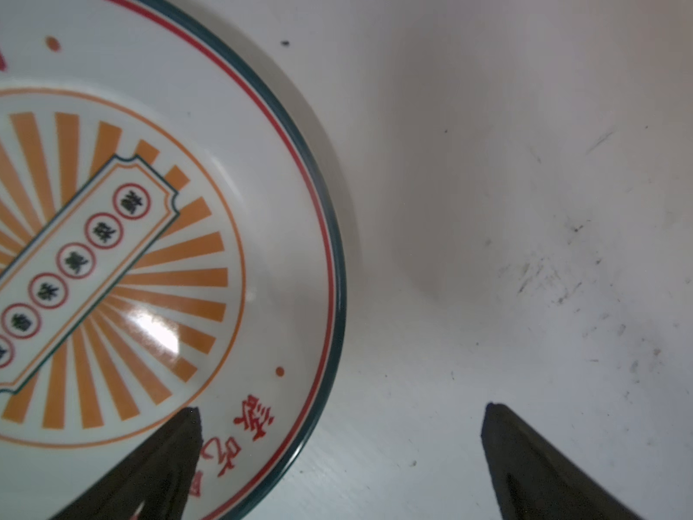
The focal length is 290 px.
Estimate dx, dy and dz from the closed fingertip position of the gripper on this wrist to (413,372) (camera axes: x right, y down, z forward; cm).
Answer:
(3.1, -0.4, 3.3)

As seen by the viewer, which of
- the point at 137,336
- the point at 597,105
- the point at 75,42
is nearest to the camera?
the point at 75,42

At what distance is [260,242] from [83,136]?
6.2 cm

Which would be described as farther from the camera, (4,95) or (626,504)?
(626,504)

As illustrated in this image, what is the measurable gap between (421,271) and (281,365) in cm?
6.6

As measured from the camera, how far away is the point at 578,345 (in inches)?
5.63

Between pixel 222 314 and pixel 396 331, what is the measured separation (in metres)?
0.07

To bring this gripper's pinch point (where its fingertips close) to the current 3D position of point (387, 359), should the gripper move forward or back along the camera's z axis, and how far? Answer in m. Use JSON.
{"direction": "forward", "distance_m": 0.030}

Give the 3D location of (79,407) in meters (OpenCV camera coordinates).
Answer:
(-0.093, 0.048, 0.102)

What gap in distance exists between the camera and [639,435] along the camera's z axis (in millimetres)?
157

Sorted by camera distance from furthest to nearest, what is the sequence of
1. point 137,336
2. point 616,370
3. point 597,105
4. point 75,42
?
point 616,370 > point 597,105 > point 137,336 > point 75,42

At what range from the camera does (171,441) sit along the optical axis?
0.08 m

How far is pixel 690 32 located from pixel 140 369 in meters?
0.27

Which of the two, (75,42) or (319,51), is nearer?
(75,42)

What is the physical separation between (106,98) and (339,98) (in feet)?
0.25

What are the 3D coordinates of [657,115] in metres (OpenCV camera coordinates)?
(0.143, -0.062, 0.134)

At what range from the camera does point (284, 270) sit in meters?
0.10

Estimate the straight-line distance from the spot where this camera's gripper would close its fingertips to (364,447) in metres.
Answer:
0.04

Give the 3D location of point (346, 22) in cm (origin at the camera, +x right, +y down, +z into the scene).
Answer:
(0.0, -8.2, 10.7)

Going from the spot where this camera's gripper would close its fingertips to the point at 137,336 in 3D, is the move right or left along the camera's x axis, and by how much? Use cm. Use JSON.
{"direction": "left", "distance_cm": 7.2}

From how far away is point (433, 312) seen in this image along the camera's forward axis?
0.414 feet

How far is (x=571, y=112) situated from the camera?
0.414 feet

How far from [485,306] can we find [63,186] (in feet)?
0.53

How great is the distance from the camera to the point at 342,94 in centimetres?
11.0

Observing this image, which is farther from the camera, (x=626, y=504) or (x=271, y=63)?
(x=626, y=504)

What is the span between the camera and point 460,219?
0.405 ft

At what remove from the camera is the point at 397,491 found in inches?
5.26
